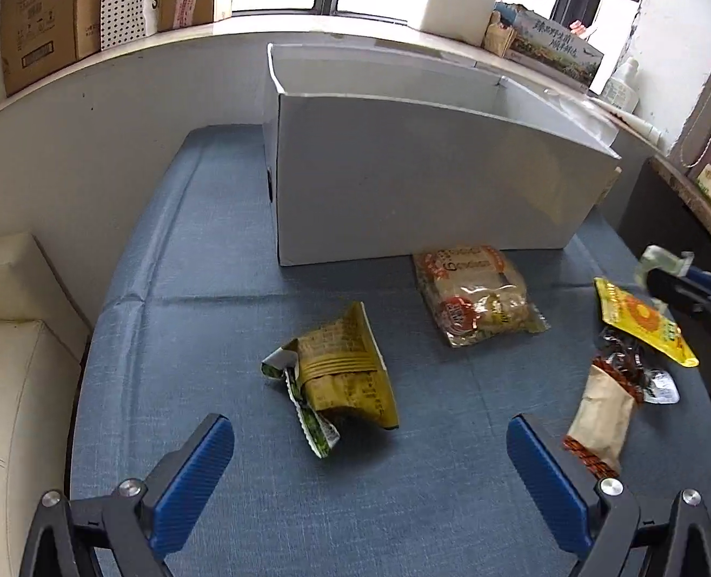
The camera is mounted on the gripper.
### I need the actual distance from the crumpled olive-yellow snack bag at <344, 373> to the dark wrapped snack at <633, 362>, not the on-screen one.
Looks like 23.5 cm.

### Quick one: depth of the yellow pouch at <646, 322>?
Estimated at 22.0 cm.

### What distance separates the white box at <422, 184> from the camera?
The white box at <422, 184> sits about 20.1 cm away.

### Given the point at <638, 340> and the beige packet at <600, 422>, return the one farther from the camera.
The point at <638, 340> is the more distant one.

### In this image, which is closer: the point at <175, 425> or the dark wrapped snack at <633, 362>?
Closer: the point at <175, 425>

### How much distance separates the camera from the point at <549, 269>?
27.4 cm from the camera.

